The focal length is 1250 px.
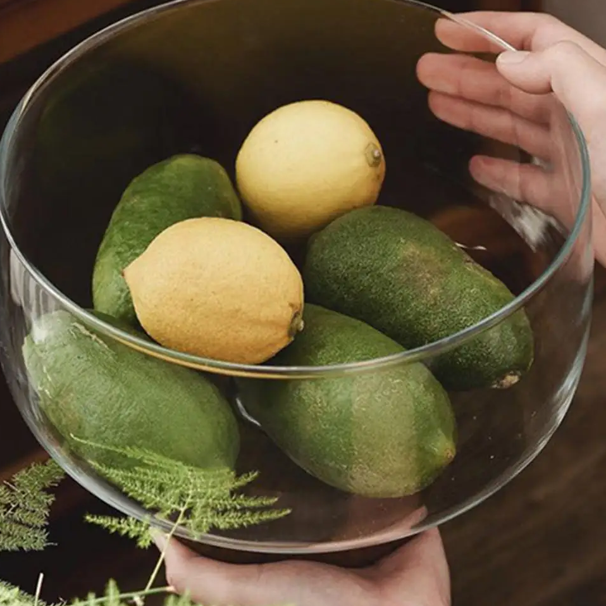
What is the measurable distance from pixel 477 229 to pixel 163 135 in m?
0.18

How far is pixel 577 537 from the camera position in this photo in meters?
1.05

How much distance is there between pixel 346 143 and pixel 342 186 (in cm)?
2

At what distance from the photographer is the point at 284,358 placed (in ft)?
1.85

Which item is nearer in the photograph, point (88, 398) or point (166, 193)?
point (88, 398)

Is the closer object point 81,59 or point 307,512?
point 307,512

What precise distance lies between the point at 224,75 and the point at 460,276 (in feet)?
0.62

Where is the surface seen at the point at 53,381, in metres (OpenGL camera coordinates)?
(-0.11, -0.03, -0.53)

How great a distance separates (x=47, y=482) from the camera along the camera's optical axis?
547 mm

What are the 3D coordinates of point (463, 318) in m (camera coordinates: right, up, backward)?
(0.07, -0.01, -0.57)

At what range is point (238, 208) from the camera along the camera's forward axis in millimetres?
634

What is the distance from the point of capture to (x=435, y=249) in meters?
0.58

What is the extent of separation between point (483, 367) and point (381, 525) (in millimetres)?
89

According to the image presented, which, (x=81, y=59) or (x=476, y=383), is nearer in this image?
(x=476, y=383)

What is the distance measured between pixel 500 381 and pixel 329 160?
151 millimetres

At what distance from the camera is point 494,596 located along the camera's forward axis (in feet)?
3.34

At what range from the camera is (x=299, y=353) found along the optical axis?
0.56 meters

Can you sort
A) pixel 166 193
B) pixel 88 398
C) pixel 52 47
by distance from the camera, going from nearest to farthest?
pixel 88 398, pixel 166 193, pixel 52 47

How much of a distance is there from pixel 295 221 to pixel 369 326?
3.6 inches

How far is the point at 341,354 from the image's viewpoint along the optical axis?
1.78 feet

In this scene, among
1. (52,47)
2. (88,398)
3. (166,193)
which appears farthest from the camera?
(52,47)

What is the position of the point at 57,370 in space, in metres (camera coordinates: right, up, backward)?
(-0.10, -0.03, -0.53)

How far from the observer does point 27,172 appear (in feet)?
2.05
